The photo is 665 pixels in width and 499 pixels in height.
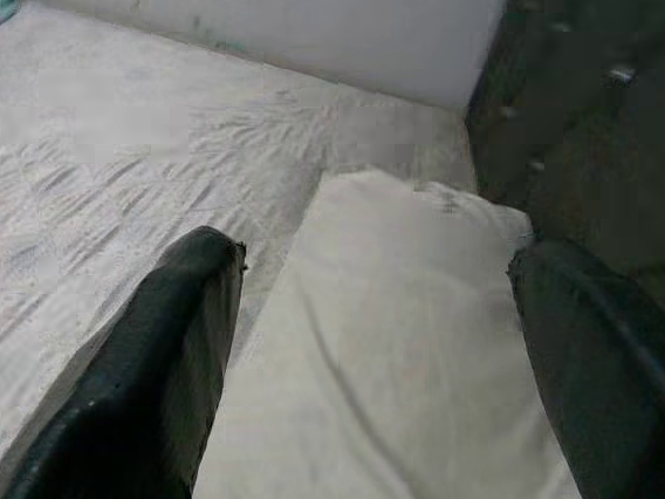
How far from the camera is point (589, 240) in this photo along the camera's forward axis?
0.519 meters

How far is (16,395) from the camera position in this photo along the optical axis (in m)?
0.486

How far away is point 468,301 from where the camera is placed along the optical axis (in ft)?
1.553

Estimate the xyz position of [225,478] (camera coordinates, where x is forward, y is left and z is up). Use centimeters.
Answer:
(35.3, 7.8, -16.6)

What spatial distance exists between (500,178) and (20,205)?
0.800m

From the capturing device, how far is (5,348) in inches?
20.63

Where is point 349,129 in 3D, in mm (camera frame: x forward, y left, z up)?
(1159, -41, 294)

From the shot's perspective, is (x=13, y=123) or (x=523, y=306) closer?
(x=523, y=306)

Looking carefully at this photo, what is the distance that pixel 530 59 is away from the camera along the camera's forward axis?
2.889 feet

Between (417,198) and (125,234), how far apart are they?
426mm

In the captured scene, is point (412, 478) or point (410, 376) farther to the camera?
point (410, 376)

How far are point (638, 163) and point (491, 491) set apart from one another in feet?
1.116

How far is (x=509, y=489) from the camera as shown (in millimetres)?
336

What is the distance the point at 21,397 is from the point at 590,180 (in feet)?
2.147

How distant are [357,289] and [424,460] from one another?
17.8 cm

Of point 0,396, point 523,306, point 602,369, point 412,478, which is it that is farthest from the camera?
point 0,396

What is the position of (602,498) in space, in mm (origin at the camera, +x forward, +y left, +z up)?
(72, -40, -37)

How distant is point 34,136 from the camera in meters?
0.865

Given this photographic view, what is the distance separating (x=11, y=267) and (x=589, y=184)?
2.360 ft

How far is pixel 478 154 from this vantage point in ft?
3.584

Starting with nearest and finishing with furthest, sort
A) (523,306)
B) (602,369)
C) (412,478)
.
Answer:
(602,369) < (523,306) < (412,478)

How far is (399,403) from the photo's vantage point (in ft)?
1.212

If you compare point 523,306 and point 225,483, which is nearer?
point 523,306
